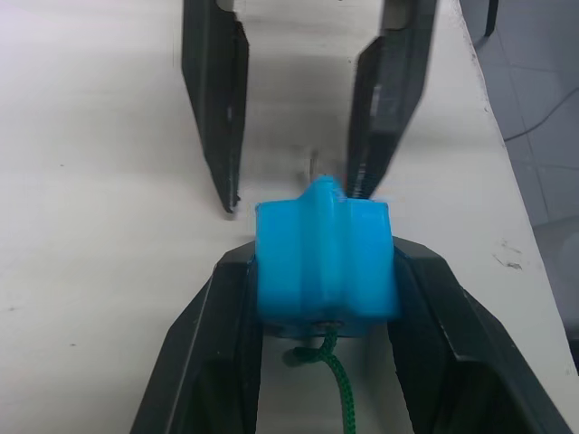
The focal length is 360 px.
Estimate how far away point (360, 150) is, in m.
0.094
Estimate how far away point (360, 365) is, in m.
0.089
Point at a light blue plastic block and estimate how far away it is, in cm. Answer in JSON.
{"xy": [324, 249], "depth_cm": 7.3}
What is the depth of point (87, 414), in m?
0.082
